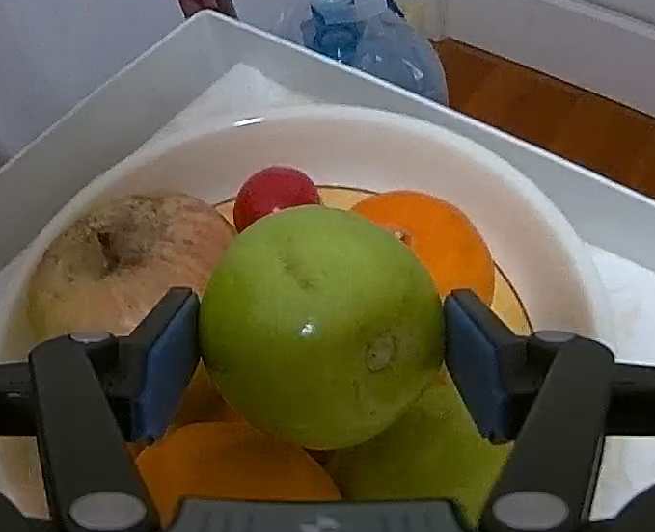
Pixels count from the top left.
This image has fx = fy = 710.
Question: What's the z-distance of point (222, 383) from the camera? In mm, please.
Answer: 134 millimeters

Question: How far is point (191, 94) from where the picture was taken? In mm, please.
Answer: 317 millimeters

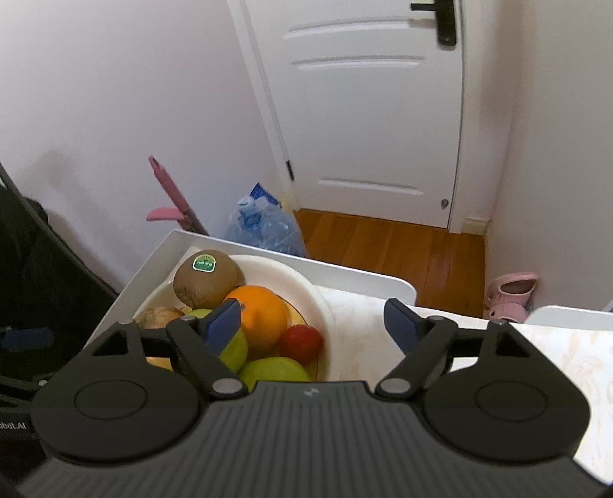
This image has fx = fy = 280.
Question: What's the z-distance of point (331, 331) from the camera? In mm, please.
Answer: 197 millimeters

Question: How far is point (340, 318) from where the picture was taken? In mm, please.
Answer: 236 millimeters

